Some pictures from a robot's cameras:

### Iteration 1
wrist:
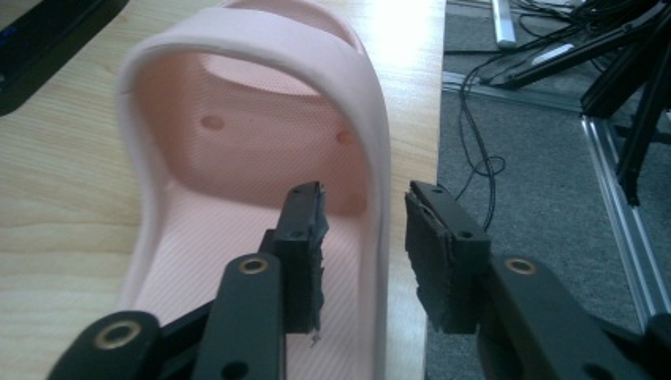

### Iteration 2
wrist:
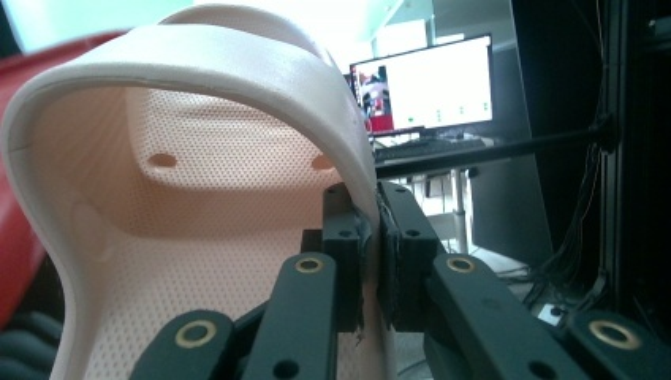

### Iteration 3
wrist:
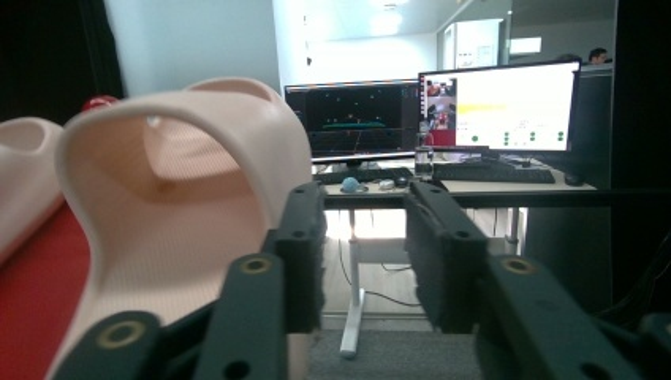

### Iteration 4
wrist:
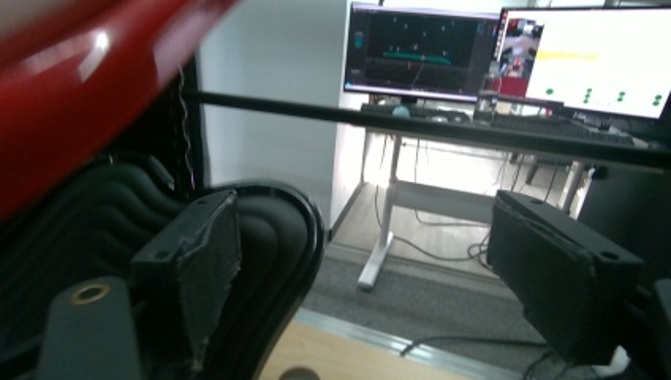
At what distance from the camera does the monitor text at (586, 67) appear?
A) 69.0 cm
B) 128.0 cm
B)
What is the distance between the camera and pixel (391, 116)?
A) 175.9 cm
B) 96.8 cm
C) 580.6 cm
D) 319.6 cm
B)
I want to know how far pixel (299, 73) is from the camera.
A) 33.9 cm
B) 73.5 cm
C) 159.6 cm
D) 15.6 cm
C)
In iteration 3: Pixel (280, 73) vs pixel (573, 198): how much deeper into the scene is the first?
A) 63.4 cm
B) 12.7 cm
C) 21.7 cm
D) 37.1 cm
A)
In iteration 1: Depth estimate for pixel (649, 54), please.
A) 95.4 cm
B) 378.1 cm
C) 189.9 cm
A)
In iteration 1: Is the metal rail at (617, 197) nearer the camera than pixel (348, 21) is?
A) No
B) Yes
A)
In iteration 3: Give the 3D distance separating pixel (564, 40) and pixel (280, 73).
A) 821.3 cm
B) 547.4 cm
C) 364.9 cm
C)
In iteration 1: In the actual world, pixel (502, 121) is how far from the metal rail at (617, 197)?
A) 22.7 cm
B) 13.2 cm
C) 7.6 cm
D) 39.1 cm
D)
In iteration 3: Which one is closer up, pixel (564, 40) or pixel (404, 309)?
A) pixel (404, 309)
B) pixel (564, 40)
A)
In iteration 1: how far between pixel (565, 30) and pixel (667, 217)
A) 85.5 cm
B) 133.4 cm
A)
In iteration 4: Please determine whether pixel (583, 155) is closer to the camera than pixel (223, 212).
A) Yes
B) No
B)
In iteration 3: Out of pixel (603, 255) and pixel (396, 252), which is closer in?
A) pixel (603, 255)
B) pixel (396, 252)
A)
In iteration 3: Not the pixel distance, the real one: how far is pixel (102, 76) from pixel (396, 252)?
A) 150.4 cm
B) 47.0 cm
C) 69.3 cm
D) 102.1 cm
A)
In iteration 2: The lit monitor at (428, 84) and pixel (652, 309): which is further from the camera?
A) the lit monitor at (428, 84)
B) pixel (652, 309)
A)
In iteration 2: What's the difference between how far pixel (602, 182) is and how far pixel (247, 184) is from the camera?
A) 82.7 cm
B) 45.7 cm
A)
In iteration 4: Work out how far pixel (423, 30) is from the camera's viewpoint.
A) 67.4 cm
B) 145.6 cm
B)
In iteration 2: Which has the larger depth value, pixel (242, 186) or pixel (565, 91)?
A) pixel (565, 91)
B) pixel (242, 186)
A)
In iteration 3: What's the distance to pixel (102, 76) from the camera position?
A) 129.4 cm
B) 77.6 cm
A)
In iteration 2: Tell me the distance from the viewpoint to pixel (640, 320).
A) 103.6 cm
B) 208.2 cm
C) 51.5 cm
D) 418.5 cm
A)
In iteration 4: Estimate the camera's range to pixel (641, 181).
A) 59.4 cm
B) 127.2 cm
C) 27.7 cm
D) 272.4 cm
B)
